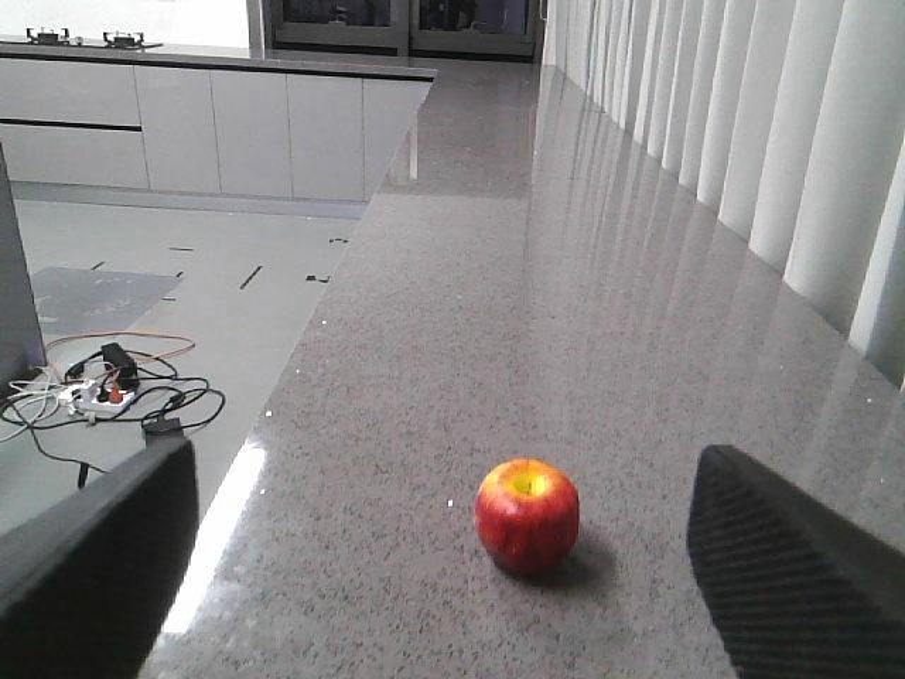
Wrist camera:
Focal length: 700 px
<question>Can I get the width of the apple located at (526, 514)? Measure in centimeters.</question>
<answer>Close to 7.1 cm.</answer>
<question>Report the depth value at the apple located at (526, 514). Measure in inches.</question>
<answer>Close to 17.9 in.</answer>
